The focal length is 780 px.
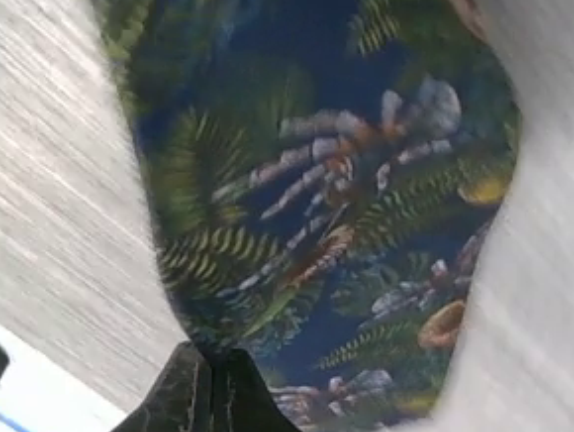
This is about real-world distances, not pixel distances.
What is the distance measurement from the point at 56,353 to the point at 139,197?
0.10 metres

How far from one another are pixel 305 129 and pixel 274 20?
1.9cm

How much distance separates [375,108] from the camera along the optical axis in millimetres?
131

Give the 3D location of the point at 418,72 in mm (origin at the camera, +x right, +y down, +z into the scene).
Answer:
(22, -24, 132)

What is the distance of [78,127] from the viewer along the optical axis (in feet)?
0.58

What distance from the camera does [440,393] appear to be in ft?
0.70

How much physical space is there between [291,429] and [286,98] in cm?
5.2

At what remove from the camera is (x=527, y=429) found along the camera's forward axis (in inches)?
8.84

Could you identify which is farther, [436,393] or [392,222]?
[436,393]

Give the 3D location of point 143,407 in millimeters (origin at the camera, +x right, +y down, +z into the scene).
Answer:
(-20, 26, 103)

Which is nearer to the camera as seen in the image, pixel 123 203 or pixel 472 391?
pixel 123 203

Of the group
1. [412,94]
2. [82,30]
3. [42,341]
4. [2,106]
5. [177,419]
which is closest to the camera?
[177,419]

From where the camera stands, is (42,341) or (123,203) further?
(42,341)

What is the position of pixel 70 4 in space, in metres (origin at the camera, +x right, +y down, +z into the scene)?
(-0.043, -0.042, 0.153)

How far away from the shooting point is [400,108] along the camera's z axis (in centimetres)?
13.3

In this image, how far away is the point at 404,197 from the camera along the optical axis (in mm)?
146

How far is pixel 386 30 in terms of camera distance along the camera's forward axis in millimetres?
126

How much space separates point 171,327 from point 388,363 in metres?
0.08

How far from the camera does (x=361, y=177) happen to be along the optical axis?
0.14 metres

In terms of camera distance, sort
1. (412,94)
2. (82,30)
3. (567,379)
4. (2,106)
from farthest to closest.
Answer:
(567,379), (2,106), (82,30), (412,94)

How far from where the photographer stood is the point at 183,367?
0.12 metres

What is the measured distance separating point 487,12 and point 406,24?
0.055 feet
